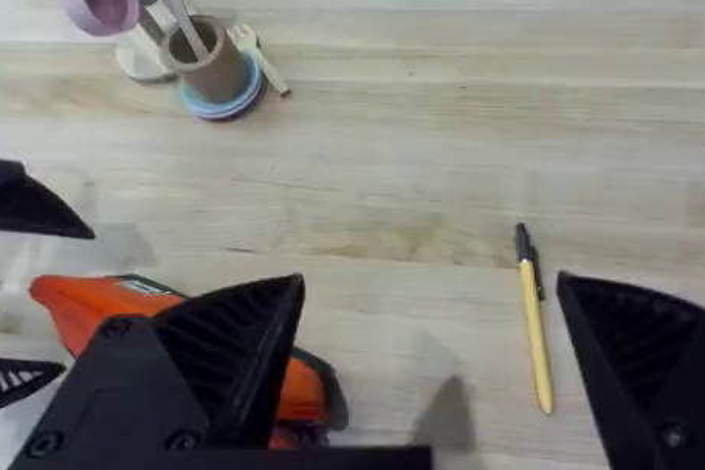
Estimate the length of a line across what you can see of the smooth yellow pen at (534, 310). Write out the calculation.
True span ≈ 14.6 cm
Edges: (523, 223), (549, 413)
Span in pixels = √((549 − 523)² + (413 − 223)²) = 192 px
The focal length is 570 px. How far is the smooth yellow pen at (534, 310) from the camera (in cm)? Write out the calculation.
Depth = focal length × true span ÷ span in pixels = 570 × 14.6 ÷ 192 = 43.3 cm
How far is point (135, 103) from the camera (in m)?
0.568
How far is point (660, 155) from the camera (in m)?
0.472
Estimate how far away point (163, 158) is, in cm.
53.4
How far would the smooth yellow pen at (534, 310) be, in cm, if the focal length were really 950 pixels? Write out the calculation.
Depth = focal length × true span ÷ span in pixels = 950 × 14.6 ÷ 192 = 72.2 cm
